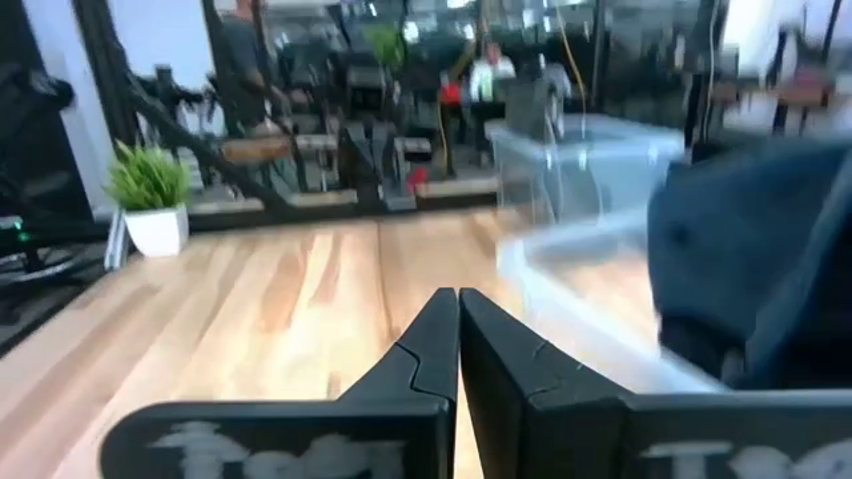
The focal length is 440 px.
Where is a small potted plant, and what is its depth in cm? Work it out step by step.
Pixel: (149, 178)
Endpoints: (145, 256), (149, 148)
Apparent size = √((149 − 145)² + (256 − 148)²) = 108 px
Actual size ≈ 15.6 cm
Distance from the camera = focal length × actual size / apparent size = 440 × 15.6 / 108 = 63.6 cm
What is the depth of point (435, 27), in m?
4.479
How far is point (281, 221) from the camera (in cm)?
73.7
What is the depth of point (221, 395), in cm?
34.7
